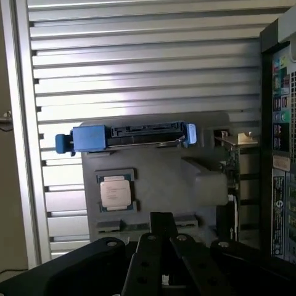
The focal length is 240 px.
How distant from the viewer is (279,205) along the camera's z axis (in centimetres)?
34.5

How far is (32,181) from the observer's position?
1.163 ft

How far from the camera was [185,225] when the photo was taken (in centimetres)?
33.5

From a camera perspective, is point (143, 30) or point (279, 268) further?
point (143, 30)

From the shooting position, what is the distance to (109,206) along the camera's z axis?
13.20 inches

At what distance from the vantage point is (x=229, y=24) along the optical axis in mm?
344

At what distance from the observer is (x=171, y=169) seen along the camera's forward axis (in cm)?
34.8

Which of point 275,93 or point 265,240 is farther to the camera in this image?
point 265,240

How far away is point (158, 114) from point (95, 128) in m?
0.17

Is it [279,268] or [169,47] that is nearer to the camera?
[279,268]

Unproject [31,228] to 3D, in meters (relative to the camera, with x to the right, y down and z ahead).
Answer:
(-0.173, 0.119, 0.350)

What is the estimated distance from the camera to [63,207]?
0.35m

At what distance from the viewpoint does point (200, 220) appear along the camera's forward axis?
1.158 ft

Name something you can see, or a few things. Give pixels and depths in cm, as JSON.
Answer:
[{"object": "cpu", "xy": [115, 192], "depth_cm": 33.4}, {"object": "blue bracket", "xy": [89, 139], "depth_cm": 19.1}, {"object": "grey holder", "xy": [160, 179], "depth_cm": 34.9}]

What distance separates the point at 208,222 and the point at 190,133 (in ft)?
0.69

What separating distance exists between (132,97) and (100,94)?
47mm

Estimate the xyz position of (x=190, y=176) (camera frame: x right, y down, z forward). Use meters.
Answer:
(0.045, 0.030, 0.258)

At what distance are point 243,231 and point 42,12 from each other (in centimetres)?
43.0
